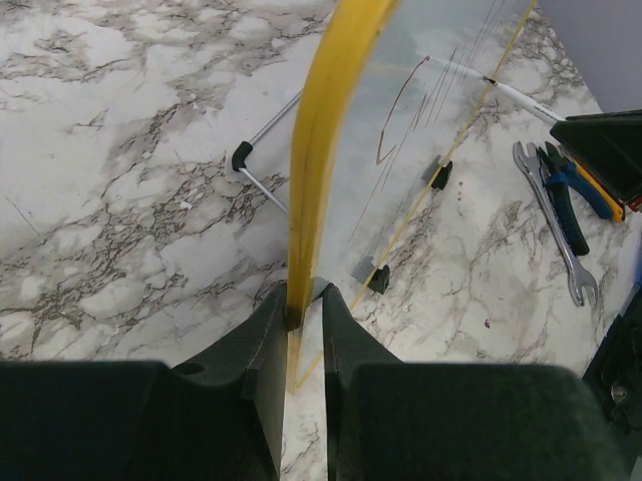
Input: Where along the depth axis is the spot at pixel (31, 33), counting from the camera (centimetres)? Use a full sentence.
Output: The spot at pixel (31, 33) has a depth from the camera of 28.3 cm.
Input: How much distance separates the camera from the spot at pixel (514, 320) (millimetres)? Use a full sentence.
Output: The distance from the camera to the spot at pixel (514, 320) is 430 mm.
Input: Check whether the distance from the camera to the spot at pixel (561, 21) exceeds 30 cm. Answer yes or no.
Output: Yes
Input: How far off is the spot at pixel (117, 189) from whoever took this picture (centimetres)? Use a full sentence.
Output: The camera sees the spot at pixel (117, 189) at a depth of 28.4 cm.
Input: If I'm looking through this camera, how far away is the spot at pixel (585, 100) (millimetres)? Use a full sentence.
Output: In this image, the depth of the spot at pixel (585, 100) is roughly 607 mm.
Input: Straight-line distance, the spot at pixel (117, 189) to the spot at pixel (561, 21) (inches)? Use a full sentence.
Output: Going straight from the spot at pixel (117, 189) to the spot at pixel (561, 21) covers 27.7 in.
